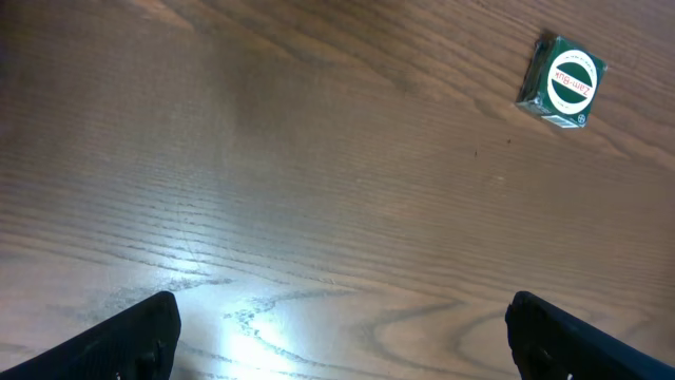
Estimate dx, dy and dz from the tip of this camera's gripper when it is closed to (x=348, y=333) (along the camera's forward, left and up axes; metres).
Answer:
(0.216, -0.008, -0.095)

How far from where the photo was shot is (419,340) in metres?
0.332

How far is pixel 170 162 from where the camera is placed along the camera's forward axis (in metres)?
0.254

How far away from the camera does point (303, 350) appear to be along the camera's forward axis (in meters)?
0.302

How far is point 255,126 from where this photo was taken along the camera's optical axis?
26.6cm

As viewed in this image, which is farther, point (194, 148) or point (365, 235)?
point (365, 235)

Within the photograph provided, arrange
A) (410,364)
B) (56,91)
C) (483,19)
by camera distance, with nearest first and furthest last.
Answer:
1. (56,91)
2. (483,19)
3. (410,364)

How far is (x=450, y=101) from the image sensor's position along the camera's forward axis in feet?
1.008

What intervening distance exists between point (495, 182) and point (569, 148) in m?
0.094

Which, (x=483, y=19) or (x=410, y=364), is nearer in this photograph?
(x=483, y=19)

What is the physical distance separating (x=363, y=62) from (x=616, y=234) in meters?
0.348

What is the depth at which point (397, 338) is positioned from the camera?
0.326 m

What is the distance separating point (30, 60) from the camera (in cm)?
22.3

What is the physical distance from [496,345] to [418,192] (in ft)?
0.633

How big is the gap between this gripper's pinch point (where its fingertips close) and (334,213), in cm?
19.8

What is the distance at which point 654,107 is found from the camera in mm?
373

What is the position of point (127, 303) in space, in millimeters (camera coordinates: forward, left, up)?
(258, 162, -85)

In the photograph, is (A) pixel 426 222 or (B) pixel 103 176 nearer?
(B) pixel 103 176

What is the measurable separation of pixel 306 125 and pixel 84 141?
6.20 inches

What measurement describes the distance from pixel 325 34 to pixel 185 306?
0.243 m

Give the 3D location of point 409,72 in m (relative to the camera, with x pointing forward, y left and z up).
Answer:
(0.293, -0.059, 0.102)

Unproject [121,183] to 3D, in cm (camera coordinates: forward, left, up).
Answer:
(24.7, 15.9, 0.6)

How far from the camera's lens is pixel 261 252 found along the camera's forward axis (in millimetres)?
281

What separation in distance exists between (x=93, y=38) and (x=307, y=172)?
17.4cm

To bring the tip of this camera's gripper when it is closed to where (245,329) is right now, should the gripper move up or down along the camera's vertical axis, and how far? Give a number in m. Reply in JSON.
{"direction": "down", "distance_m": 0.082}

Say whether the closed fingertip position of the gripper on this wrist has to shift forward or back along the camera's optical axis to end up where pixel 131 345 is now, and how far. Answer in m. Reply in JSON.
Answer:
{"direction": "back", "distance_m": 0.017}

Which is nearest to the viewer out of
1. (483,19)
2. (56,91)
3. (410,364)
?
(56,91)
